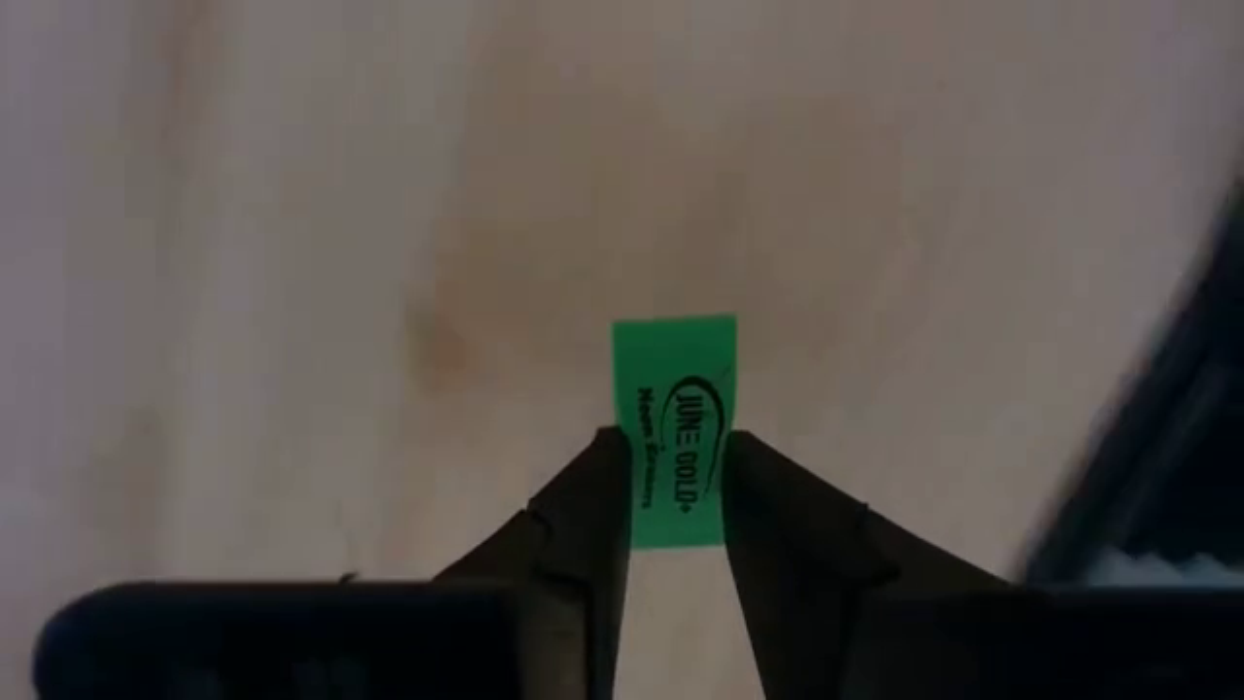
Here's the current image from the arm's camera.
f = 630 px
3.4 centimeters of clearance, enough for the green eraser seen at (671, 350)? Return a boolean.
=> true
